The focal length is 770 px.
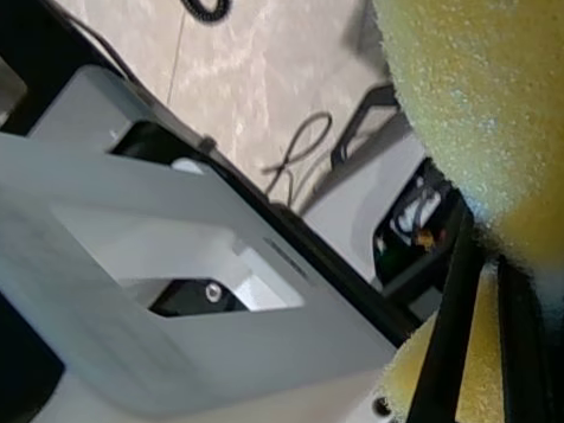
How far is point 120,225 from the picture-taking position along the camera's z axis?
0.368 meters

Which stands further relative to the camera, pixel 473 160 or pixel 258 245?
pixel 258 245

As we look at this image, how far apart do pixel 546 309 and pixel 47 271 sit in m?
0.204

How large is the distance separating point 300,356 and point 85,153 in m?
0.139

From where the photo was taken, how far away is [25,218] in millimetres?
294

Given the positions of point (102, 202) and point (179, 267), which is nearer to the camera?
point (102, 202)

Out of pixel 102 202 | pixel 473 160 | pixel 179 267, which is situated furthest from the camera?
pixel 179 267

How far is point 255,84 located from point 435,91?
1.578m

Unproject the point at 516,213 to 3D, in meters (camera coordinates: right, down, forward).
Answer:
(0.031, 0.000, 0.100)

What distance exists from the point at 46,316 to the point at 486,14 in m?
0.190

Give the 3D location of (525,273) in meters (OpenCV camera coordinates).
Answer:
(0.034, 0.008, 0.102)

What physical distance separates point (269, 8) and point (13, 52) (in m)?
1.076

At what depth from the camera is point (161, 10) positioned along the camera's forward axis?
1782 mm

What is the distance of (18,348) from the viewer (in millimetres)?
235

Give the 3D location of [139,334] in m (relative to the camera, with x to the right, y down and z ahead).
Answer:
(-0.046, 0.041, 0.274)

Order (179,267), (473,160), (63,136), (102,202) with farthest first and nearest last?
1. (63,136)
2. (179,267)
3. (102,202)
4. (473,160)

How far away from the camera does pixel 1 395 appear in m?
0.226

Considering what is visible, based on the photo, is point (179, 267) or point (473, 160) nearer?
point (473, 160)

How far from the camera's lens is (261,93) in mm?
1647

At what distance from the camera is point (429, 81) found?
0.325 ft

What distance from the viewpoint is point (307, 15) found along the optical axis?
154.6 centimetres

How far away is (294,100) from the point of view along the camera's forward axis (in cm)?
159.6

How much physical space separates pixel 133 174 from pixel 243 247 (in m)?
0.074
